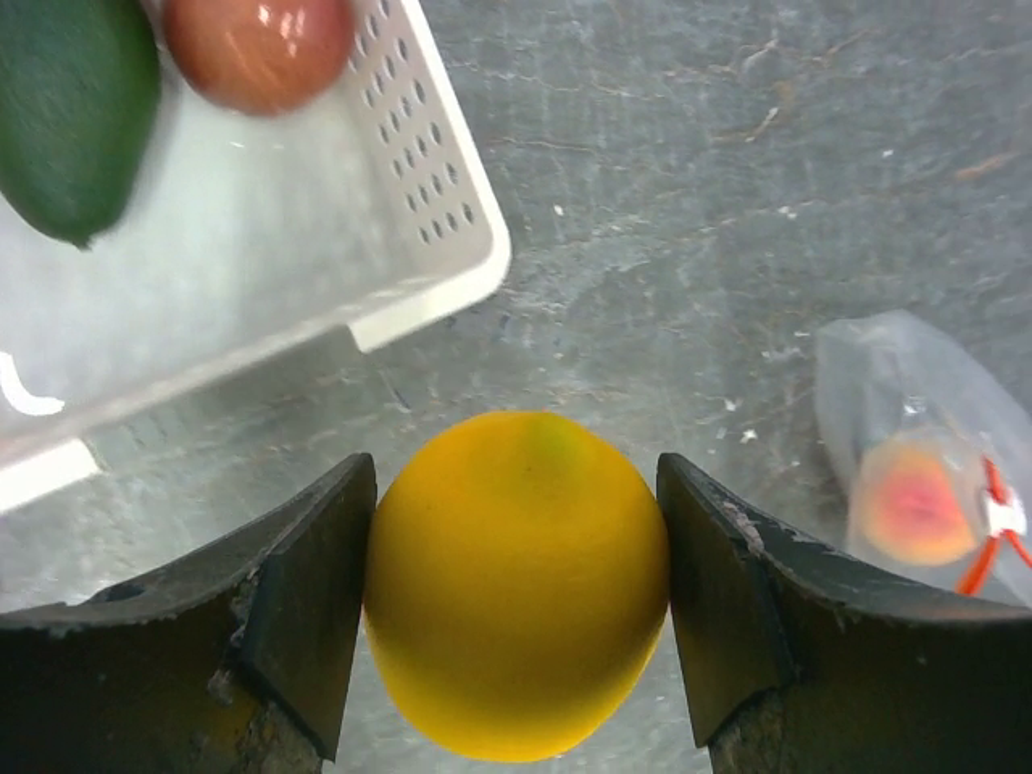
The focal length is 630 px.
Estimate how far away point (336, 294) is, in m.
0.277
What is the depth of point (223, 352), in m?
0.257
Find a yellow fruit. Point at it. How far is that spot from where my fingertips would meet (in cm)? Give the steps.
Where the fingertips would meet: at (515, 467), depth ≈ 14.9 cm
Yellow fruit: at (518, 571), depth ≈ 10.4 cm
Ahead = object depth − fingertip depth = 10.4 − 14.9 = -4.5 cm
Right of the fingertips ≈ 0.1 cm
Down from the fingertips ≈ 1.1 cm
Total distance = √(ahead² + right² + down²) = √((-4.5)² + 0.1² + 1.1²) = 4.6 cm
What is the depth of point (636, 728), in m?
0.364
